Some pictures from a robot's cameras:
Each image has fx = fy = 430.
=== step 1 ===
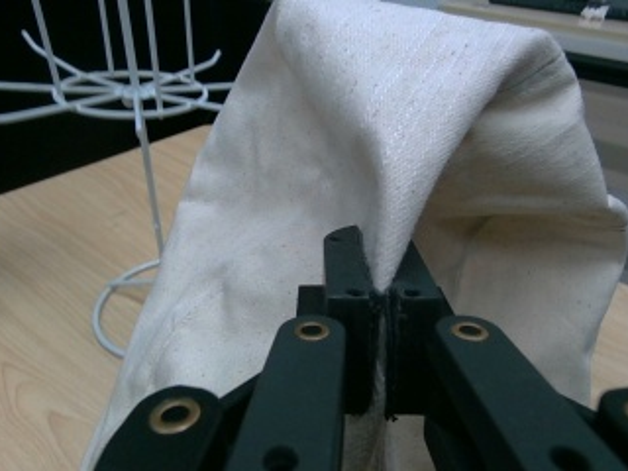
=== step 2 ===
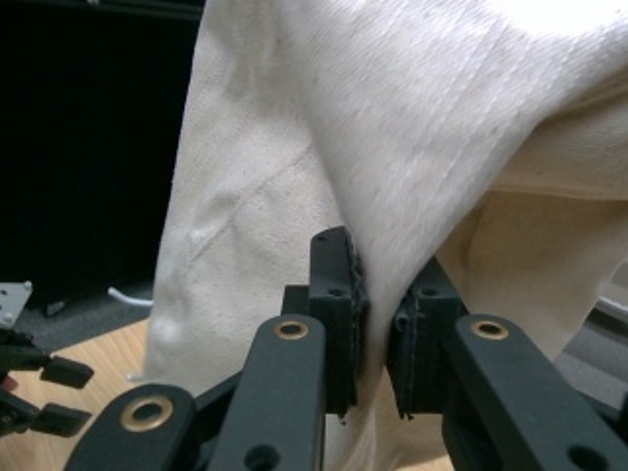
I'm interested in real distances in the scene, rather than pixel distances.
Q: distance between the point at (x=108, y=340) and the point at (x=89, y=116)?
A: 91.9 cm
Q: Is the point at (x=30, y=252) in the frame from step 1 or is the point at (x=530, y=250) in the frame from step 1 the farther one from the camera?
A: The point at (x=30, y=252) in the frame from step 1
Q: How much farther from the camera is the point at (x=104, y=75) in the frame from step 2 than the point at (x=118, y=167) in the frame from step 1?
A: 57.5 cm
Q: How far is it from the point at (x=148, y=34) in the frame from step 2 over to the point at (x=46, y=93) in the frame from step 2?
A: 31.6 cm
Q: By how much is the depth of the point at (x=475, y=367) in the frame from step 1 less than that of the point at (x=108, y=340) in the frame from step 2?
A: 48.7 cm
